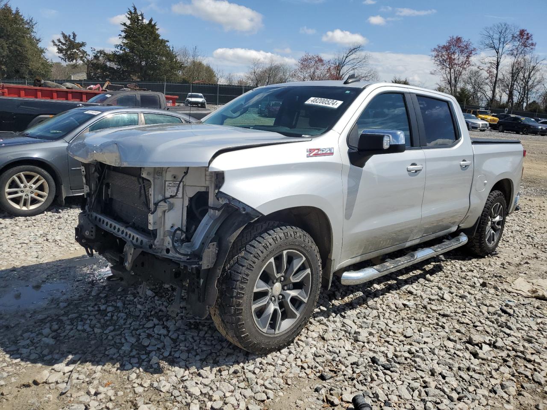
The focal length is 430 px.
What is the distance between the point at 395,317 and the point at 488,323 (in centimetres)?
84

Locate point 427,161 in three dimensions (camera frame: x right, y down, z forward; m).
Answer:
(1.49, -0.42, 4.20)

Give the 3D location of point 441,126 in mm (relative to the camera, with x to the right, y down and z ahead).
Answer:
(1803, -846, 4660)

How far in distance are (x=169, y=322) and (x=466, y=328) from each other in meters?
2.57

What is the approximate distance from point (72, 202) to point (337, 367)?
19.5 feet

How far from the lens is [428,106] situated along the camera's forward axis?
4.56 m

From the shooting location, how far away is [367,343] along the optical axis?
11.4 ft

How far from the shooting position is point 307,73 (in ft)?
166

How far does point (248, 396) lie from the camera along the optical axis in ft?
9.08

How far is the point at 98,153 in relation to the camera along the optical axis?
298cm

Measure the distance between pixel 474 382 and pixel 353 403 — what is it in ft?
3.11

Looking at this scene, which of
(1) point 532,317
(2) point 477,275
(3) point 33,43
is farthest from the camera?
(3) point 33,43

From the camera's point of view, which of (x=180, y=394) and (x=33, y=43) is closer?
(x=180, y=394)

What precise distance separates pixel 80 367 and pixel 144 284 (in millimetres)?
686

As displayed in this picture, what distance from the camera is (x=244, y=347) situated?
9.82 ft

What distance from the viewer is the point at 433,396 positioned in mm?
2883

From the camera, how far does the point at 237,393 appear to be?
2777mm

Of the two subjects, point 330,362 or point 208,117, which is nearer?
point 330,362

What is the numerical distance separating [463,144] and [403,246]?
146 centimetres

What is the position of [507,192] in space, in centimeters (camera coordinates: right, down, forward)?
(316, -17, 587)

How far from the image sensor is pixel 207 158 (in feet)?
8.64

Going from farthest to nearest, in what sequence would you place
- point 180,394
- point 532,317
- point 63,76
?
point 63,76, point 532,317, point 180,394

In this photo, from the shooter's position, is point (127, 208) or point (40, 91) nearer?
point (127, 208)
